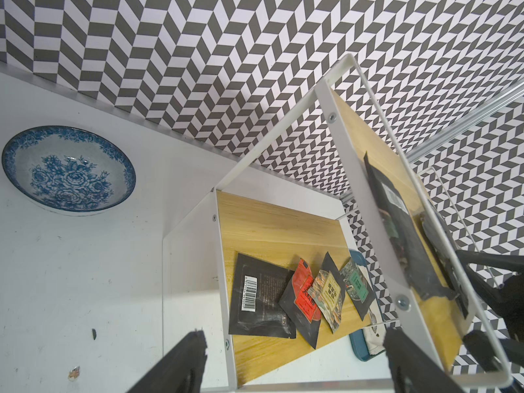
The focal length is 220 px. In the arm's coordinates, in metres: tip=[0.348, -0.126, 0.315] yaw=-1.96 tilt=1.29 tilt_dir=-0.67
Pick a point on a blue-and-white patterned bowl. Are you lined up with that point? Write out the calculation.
Blue-and-white patterned bowl: pixel (68, 169)
Going straight down, the gripper lands at: (110, 382)
Error right in the picture ≈ -0.151 m
Error up in the picture ≈ 0.209 m
Picture right, in the arm's axes = (cos(yaw), sin(yaw)) = (cos(-1.96), sin(-1.96)) = (-0.379, -0.925)
Picture up, in the arm's axes = (-sin(yaw), cos(yaw)) = (0.925, -0.379)
Move = error right × picture right + error up × picture up = -0.151 × (-0.379, -0.925) + 0.209 × (0.925, -0.379) = (0.251, 0.060) m
New position = tip + move = (0.348, -0.126) + (0.251, 0.060) = (0.599, -0.066) m
Distance to move = √(0.251² + 0.060²) = 0.258 m
Lined up (within 0.02 m)? 0.258 ≥ 0.02, so no
